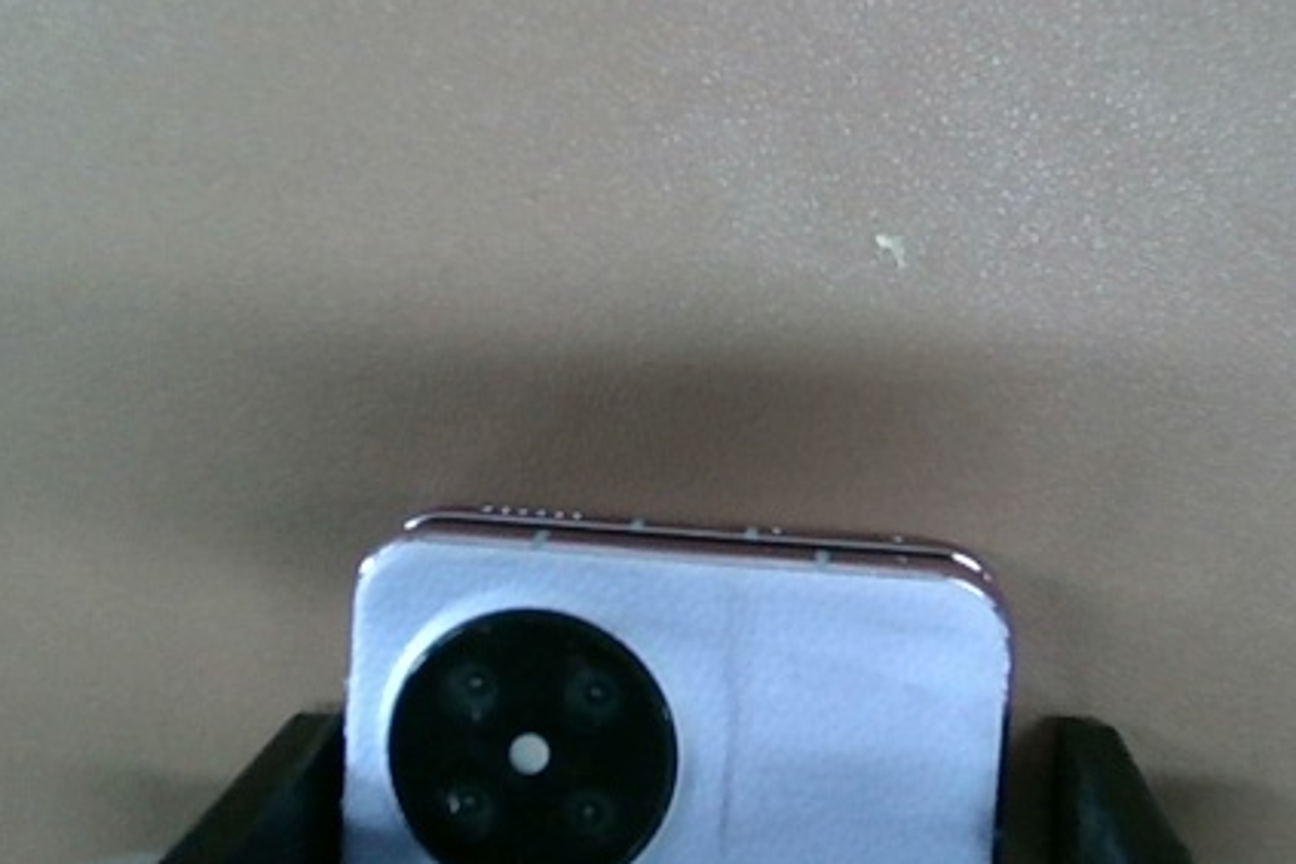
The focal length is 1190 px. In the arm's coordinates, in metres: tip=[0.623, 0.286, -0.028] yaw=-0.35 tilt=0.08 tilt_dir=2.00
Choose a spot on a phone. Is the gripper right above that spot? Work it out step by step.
Phone: pixel (672, 773)
Going straight down, the gripper lands at: (707, 747)
Offset right in the image ~ 0.001 m
Offset up in the image ~ 0.012 m (measured parallel to the ground, though from here the point appears below the landing spot)
Image right, in the arm's axes = (cos(yaw), sin(yaw)) = (cos(-0.35), sin(-0.35)) = (0.939, -0.343)
Image up, in the arm's axes = (-sin(yaw), cos(yaw)) = (0.343, 0.939)
Move = offset right * image right + offset up * image up = 0.001 * (0.939, -0.343) + 0.012 * (0.343, 0.939) = (0.005, 0.011) m
Goal = tip + move = (0.623, 0.286) + (0.005, 0.011) = (0.628, 0.297) m
Distance to move = sqrt(0.005**2 + 0.011**2) = 0.012 m
Lined up (within 0.02 m)? 0.012 < 0.02, so yes
